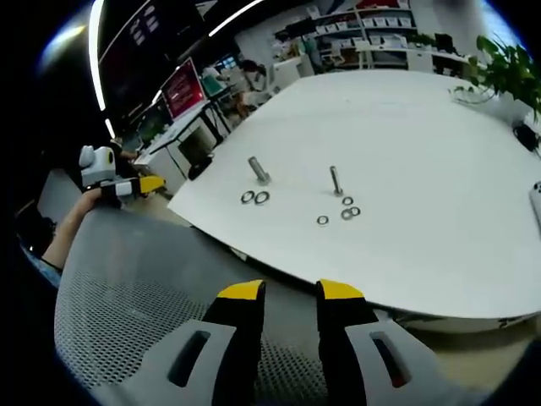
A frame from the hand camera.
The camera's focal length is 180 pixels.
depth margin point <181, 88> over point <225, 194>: 202 mm.
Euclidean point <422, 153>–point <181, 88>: 986 mm.
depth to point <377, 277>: 193 mm.
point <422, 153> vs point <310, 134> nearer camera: Point <422, 153>.
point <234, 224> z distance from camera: 358 mm.
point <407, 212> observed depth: 228 mm.
